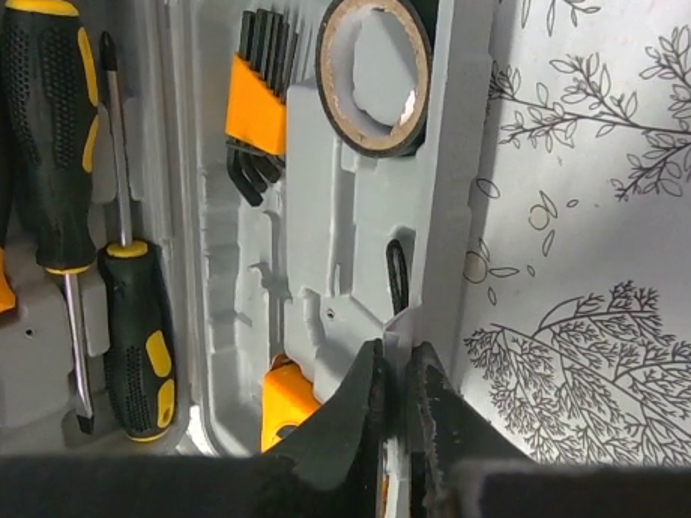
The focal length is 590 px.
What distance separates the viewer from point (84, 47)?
181 mm

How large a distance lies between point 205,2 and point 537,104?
0.385ft

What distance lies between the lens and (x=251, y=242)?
22.1cm

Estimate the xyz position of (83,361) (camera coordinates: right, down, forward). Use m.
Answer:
(-0.097, 0.038, 0.225)

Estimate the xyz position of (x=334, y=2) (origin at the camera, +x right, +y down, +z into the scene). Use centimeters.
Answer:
(-0.3, -6.4, 15.0)

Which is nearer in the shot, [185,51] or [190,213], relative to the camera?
[185,51]

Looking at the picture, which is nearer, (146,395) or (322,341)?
(322,341)

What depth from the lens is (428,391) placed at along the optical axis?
4.12 inches

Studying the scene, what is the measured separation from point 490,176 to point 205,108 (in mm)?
110

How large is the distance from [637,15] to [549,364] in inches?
3.28

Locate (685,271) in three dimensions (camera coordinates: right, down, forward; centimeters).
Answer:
(7.1, 0.2, 11.6)

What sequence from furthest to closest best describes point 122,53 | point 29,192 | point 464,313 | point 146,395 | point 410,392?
1. point 146,395
2. point 122,53
3. point 29,192
4. point 464,313
5. point 410,392

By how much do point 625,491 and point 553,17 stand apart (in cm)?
12.2

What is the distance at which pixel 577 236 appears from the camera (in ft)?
0.44

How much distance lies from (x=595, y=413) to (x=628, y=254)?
0.04 metres

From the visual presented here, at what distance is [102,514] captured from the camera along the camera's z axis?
0.03 metres

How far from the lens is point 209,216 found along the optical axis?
222 millimetres

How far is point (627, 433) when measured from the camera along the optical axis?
133 millimetres

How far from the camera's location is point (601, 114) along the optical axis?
124mm

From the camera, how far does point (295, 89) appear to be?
0.582 ft

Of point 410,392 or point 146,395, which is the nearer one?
point 410,392

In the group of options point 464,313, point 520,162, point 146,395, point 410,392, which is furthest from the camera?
point 146,395

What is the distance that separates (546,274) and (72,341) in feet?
0.55
